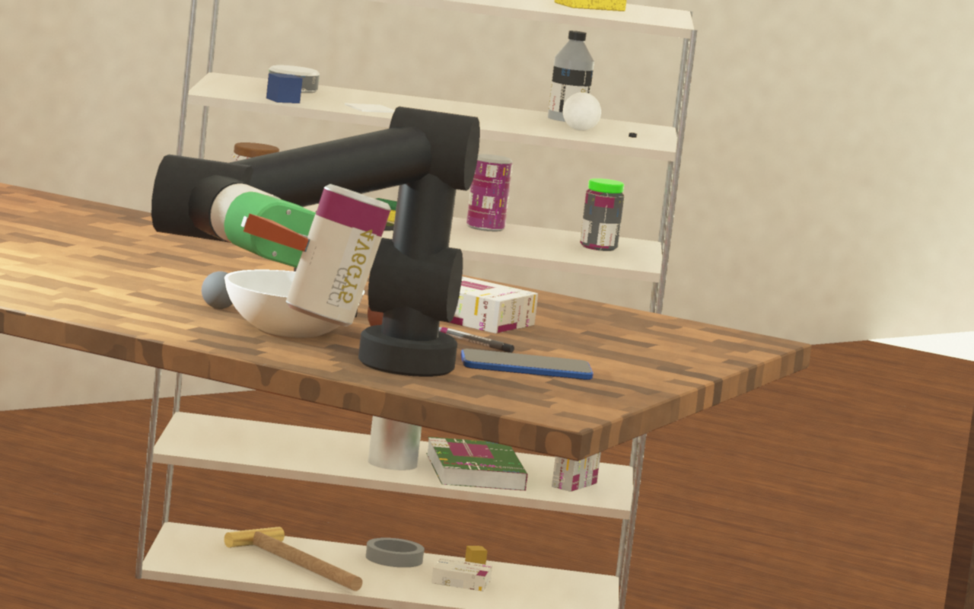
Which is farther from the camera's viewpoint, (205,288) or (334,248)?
(205,288)

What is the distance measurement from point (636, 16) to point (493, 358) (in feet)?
5.93

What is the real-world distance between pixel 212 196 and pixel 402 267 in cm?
30.2

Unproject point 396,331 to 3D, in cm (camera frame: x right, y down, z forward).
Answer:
(-9.7, 2.9, 344.7)

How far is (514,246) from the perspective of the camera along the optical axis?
17.408ft

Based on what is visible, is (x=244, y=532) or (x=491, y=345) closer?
(x=491, y=345)

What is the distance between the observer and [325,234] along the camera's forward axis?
3012 mm

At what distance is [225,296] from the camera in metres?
3.65

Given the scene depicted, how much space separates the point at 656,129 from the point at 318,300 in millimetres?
2468

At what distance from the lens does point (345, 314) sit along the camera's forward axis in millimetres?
3022

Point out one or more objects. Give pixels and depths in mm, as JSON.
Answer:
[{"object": "ball", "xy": [216, 291], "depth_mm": 3648}, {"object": "can", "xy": [338, 256], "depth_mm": 3008}]

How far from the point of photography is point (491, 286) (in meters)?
3.79

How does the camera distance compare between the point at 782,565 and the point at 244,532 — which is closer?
the point at 244,532

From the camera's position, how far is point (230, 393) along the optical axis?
6758mm

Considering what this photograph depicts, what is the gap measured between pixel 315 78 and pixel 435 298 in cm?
199.4

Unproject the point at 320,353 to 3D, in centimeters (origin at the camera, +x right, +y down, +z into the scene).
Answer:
(-18.0, 5.3, 349.5)

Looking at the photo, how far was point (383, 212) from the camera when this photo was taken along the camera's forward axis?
118.94 inches

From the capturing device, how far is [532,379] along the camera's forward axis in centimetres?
348.9
